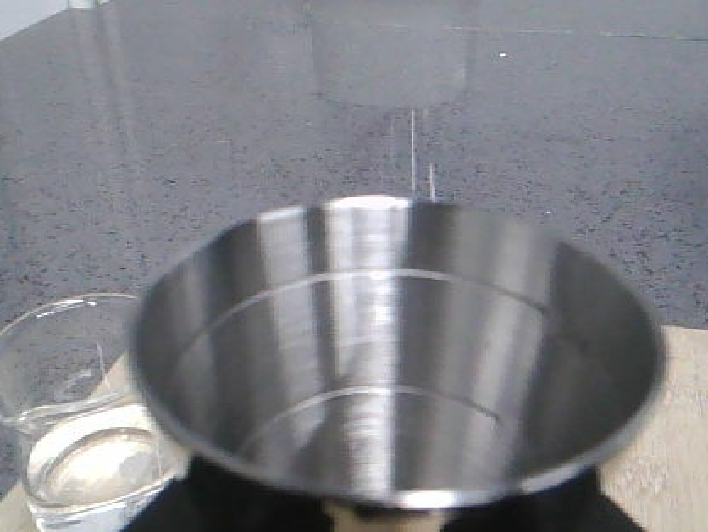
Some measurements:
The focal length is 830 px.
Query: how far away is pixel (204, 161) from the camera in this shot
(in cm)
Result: approximately 52.0 cm
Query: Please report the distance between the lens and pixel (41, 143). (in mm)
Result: approximately 548 mm
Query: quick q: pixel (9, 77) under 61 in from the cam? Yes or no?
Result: yes
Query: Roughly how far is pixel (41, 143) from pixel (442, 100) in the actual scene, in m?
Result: approximately 0.275 m
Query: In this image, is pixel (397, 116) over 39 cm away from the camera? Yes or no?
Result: yes
